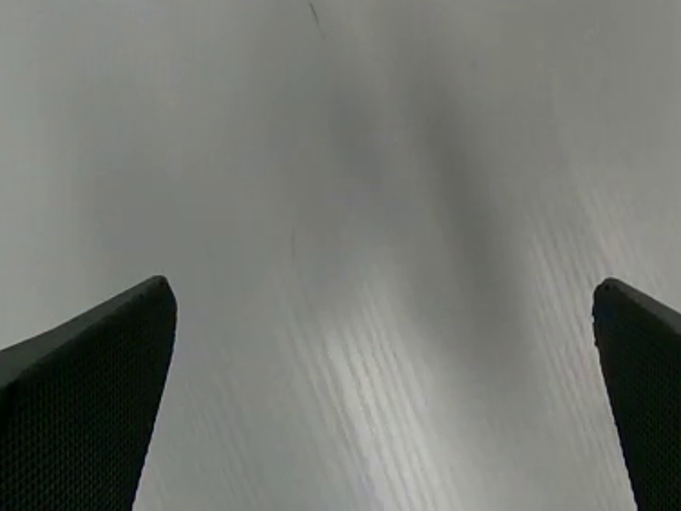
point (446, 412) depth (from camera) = 26.6 centimetres
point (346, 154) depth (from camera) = 26.4 centimetres
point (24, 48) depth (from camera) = 28.2 centimetres
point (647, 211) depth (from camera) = 24.8 centimetres
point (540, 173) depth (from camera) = 25.3 centimetres
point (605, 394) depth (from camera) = 25.4 centimetres
